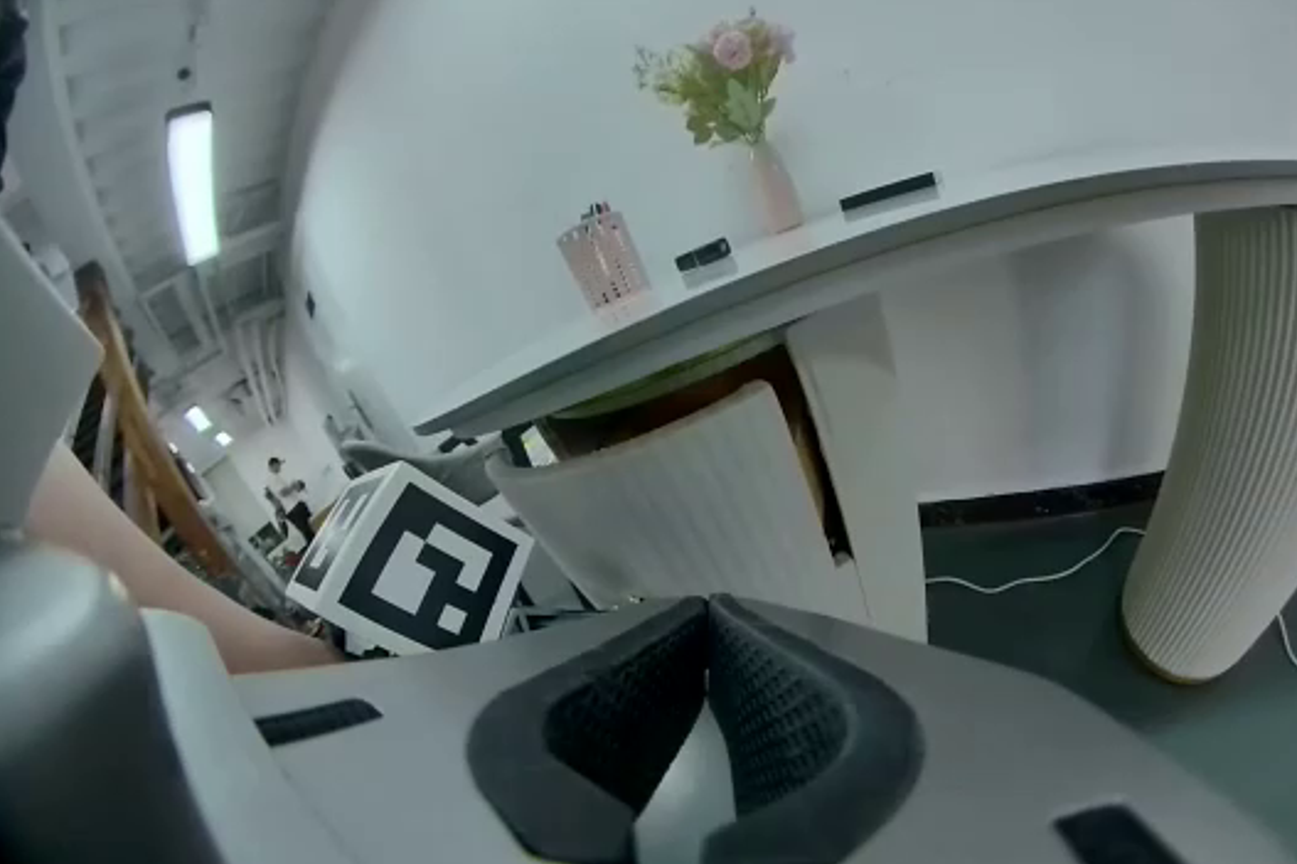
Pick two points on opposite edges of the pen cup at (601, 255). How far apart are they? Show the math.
Physical size ≈ 8.1 cm
Endpoints: (572, 270), (632, 240)
Size in the image = √((632 - 572)² + (270 - 240)²) = 67 px
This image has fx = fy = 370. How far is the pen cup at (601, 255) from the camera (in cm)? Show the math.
Depth = focal length × physical size / size in the image = 370 × 8.1 / 67 = 44.7 cm
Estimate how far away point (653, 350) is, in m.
0.16
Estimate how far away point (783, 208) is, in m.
0.51
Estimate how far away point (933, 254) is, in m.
0.12
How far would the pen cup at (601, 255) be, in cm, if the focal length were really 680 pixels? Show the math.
Depth = focal length × physical size / size in the image = 680 × 8.1 / 67 = 82.2 cm
